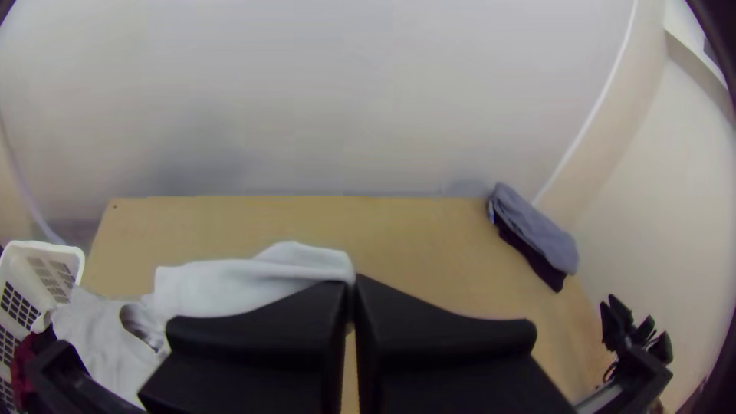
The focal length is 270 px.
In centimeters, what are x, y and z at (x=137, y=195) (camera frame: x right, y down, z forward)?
(-52.4, -4.2, 49.9)

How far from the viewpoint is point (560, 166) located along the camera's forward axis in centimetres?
86.0

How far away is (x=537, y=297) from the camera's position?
48.9cm

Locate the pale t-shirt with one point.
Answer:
[231,287]

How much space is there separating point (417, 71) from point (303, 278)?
1.721 ft

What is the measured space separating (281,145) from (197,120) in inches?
7.47

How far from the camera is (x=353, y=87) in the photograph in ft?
1.588

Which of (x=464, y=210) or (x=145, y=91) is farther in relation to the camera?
(x=464, y=210)

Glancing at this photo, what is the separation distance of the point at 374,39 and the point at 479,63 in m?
0.264

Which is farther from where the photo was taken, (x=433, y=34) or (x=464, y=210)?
(x=464, y=210)

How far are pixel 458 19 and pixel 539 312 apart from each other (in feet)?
2.177

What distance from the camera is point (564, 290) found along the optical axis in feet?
1.716

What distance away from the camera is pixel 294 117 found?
502 mm

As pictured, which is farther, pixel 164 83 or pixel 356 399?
pixel 164 83

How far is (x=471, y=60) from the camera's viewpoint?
0.481m

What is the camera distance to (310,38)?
1.287 feet

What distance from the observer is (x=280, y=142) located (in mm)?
535

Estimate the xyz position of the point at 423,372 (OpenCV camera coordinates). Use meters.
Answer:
(0.013, 0.029, 0.040)
